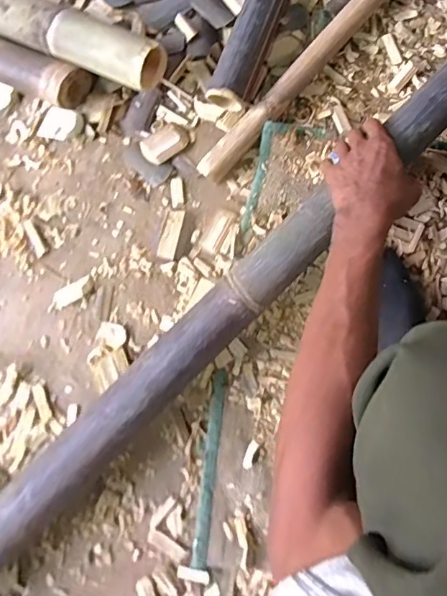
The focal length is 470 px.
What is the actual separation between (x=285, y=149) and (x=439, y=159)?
0.692ft

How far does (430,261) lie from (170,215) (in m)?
0.348

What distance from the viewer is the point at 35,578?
704mm

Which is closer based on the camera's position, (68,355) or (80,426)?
(80,426)

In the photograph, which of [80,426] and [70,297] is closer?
[80,426]

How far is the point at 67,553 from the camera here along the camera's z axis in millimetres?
699

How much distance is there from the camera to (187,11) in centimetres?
63.8

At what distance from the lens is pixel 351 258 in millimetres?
417

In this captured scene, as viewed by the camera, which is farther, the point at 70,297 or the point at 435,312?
the point at 70,297

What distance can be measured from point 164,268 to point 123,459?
0.704 ft

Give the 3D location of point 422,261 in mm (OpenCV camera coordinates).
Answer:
(254, -44, 585)

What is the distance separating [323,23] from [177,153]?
0.282 m

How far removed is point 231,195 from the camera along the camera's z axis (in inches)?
25.49

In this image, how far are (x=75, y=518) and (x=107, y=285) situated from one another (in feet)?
0.811

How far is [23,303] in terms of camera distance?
2.317 feet

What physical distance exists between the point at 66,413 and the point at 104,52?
0.438m

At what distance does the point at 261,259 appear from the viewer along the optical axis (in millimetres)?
554

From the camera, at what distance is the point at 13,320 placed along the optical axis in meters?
0.711

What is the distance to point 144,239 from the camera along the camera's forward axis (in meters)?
0.672

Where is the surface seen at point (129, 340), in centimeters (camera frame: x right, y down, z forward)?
(-10.4, 3.4, 67.8)

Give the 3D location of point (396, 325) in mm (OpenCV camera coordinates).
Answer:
(197, 29, 546)
